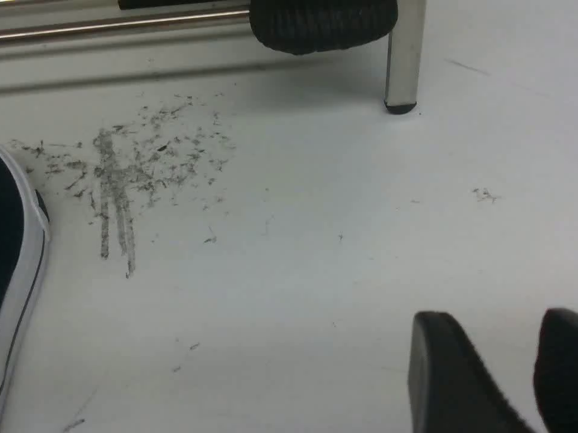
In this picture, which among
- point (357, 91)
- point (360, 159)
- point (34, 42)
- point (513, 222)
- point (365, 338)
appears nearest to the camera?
point (365, 338)

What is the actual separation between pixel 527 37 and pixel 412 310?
0.308 metres

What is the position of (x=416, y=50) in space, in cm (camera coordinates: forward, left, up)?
(35.1, -8.1, 10.5)

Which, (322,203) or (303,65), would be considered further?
(303,65)

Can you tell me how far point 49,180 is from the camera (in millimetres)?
370

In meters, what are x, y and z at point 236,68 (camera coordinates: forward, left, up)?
(0.466, 0.044, 0.126)

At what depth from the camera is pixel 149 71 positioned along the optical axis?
0.471 m

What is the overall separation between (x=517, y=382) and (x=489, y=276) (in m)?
0.060

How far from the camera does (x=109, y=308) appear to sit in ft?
0.947

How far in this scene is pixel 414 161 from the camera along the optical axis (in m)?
0.362

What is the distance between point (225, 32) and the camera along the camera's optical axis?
512mm

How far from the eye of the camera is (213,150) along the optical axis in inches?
15.12

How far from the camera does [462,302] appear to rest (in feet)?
0.910

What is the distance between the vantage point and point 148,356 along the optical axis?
26.5cm

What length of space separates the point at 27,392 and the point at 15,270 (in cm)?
6.2

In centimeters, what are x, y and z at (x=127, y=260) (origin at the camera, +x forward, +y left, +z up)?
(31.3, 9.4, -2.6)

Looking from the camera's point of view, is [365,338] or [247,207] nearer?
[365,338]

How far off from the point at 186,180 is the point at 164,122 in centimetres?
7.3

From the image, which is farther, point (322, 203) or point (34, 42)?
point (34, 42)

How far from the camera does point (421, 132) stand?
0.384 m

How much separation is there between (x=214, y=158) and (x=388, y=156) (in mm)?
118

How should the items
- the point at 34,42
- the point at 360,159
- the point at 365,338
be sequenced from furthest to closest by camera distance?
the point at 34,42 > the point at 360,159 > the point at 365,338

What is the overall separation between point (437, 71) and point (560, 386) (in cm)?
36.3
